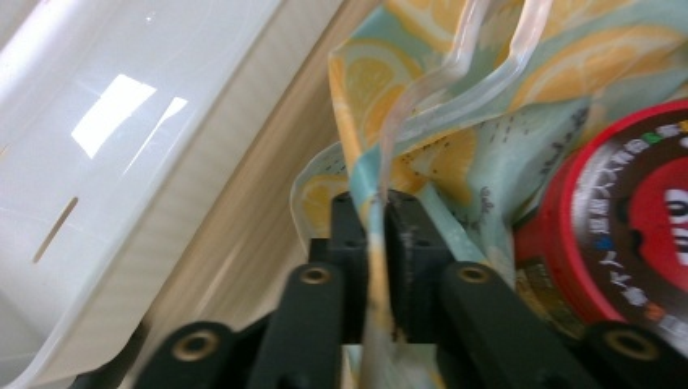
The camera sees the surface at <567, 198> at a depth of 0.09m.
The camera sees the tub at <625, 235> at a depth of 0.09m.
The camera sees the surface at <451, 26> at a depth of 0.12m.
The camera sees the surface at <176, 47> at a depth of 0.20m.
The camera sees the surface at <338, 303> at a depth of 0.06m.
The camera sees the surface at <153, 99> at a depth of 0.20m.
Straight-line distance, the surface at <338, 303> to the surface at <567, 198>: 0.07m.
